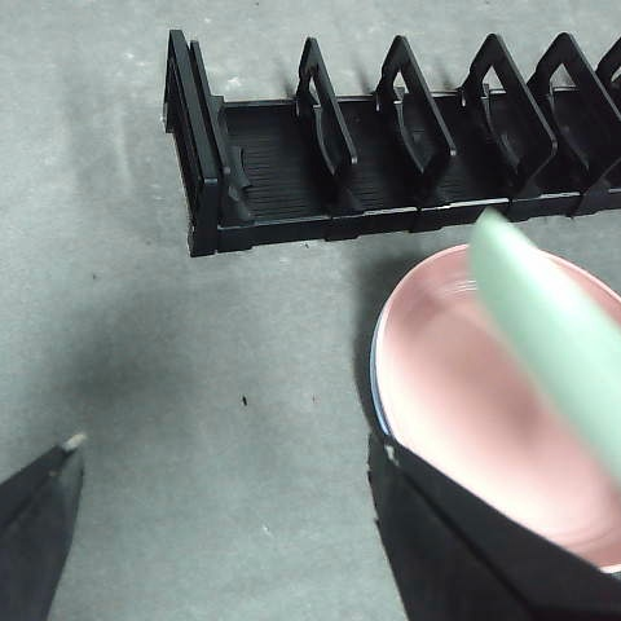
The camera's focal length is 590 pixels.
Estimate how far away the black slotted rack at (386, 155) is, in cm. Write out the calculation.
Real span ≈ 12.9 cm
Edge pixels: (396, 36), (396, 230)
Span in pixels = 230 - 36 = 194 px
Distance from the camera = focal length · real span / span in pixels = 590 · 12.9 / 194 = 39.2 cm
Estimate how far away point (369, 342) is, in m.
0.379
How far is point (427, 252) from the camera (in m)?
0.416
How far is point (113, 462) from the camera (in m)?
0.323
